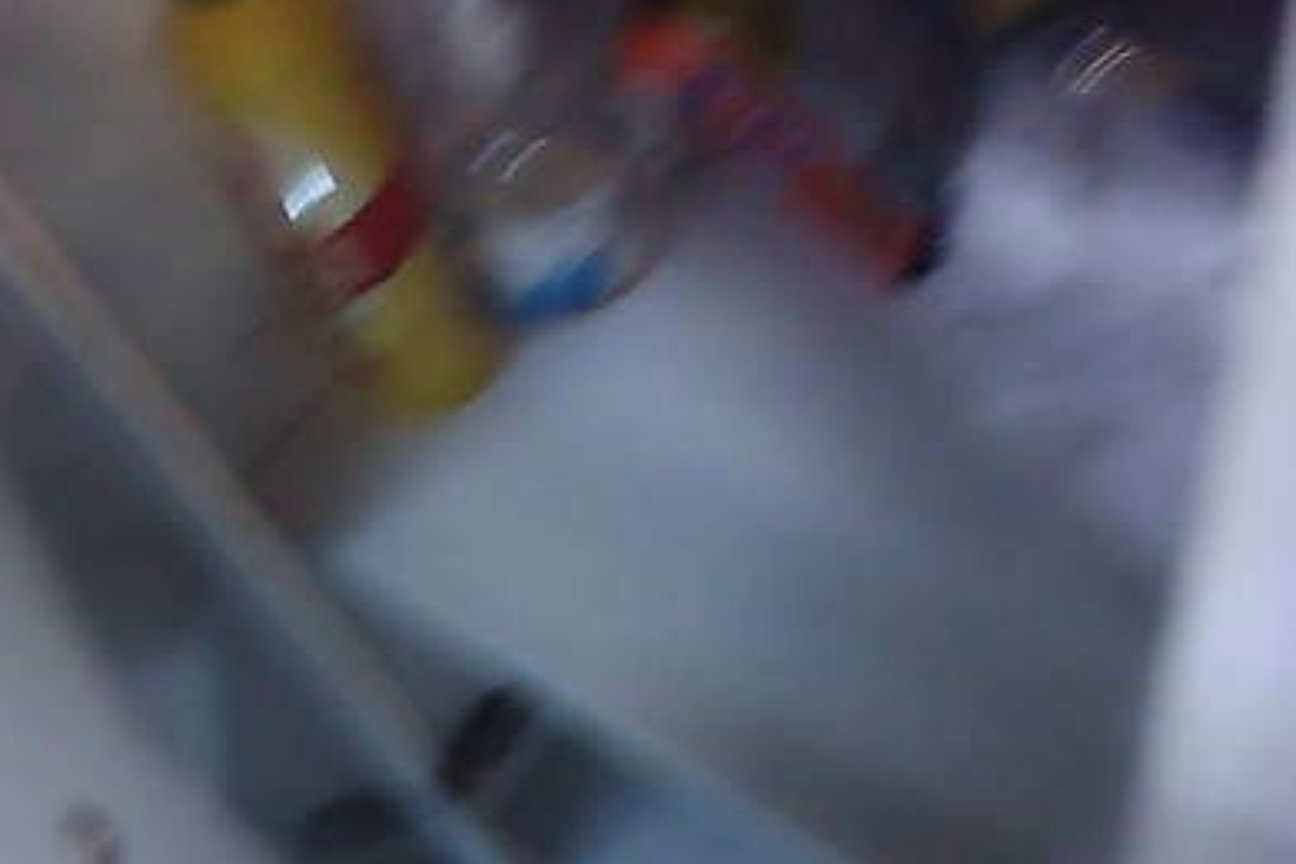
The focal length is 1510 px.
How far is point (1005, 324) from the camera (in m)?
0.57
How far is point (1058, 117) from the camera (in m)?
0.61
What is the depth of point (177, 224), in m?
0.53
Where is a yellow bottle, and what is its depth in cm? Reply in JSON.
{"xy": [270, 51], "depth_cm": 46.9}
